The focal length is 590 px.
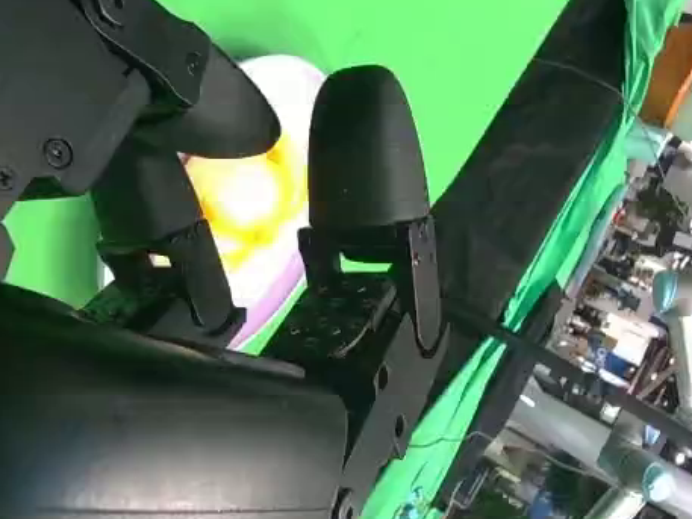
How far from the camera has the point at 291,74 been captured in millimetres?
294

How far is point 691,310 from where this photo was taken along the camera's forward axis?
40.98 inches

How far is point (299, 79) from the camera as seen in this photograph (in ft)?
0.987

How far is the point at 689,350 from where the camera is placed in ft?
3.303

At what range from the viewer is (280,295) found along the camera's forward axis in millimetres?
371
